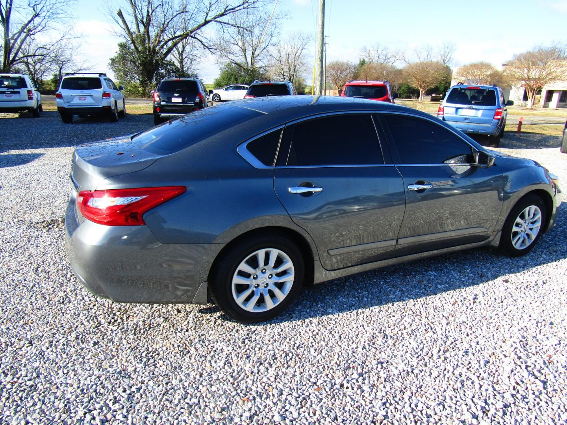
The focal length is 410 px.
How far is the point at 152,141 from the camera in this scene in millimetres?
3338

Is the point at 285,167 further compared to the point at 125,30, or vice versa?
the point at 125,30

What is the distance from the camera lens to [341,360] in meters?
2.75

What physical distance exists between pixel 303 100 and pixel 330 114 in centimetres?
37

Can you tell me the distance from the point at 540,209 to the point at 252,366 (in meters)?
3.56

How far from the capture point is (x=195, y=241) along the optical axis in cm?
274

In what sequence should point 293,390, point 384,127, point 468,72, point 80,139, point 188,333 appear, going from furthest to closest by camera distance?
point 468,72
point 80,139
point 384,127
point 188,333
point 293,390

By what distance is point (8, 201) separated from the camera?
19.5ft

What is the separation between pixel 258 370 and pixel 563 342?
2.21 meters

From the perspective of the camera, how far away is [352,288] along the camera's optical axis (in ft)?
12.2

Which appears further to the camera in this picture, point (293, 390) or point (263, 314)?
point (263, 314)

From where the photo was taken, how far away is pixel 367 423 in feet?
7.38

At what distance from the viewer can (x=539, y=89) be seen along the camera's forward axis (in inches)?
1677

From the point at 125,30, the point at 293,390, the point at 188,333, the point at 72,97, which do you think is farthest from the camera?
the point at 125,30

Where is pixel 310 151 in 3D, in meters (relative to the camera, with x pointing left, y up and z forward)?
(-0.21, 0.47, 3.20)

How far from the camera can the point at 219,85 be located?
47.5m

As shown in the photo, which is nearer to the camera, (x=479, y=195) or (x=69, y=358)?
(x=69, y=358)

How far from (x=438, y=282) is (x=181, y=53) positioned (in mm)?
41451

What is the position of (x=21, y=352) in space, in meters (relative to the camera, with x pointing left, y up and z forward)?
(1.74, -0.93, 2.74)

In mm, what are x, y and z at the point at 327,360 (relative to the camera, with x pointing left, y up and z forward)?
(-293, -986, 2754)

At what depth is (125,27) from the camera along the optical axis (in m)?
35.8

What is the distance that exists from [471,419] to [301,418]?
0.95 m

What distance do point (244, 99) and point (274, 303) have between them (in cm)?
214
